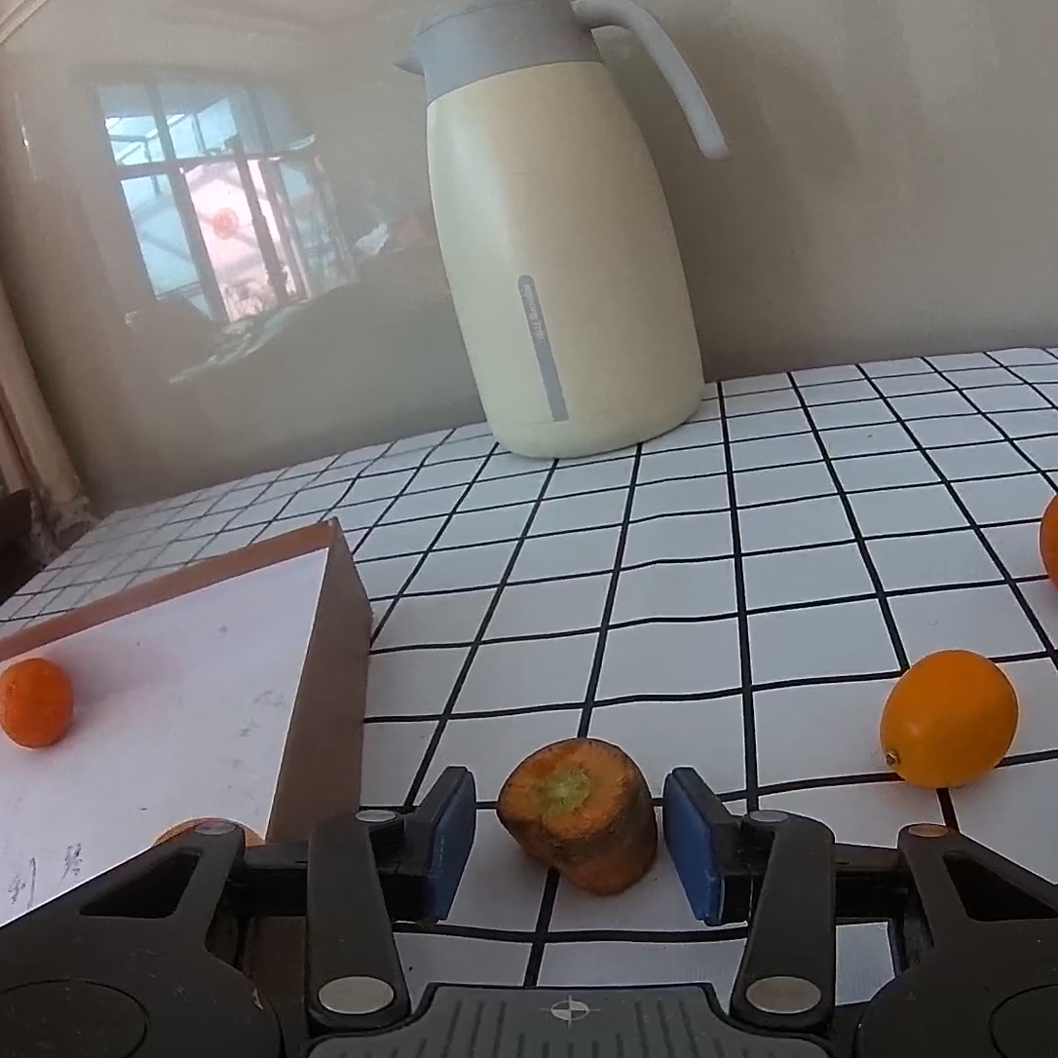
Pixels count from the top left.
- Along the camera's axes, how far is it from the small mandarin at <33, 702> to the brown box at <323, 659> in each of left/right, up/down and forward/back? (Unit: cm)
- right by 16 centimeters, up by 2 centimeters, back by 4 centimeters
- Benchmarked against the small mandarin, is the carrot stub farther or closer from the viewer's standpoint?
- closer
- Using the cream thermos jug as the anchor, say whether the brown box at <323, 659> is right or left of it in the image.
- left
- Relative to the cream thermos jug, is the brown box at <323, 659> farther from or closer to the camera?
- closer
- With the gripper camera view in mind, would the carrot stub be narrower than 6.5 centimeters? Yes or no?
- yes
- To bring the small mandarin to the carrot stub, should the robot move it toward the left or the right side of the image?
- right
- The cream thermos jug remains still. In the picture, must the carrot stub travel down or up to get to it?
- up
